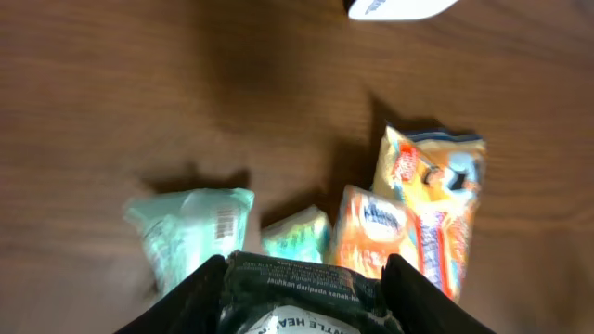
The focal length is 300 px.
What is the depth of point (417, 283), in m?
0.073
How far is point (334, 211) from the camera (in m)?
0.266
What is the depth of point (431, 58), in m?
0.273
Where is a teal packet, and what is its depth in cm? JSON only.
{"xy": [190, 223], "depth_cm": 19.8}
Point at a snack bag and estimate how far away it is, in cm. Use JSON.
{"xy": [295, 237], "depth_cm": 22.5}
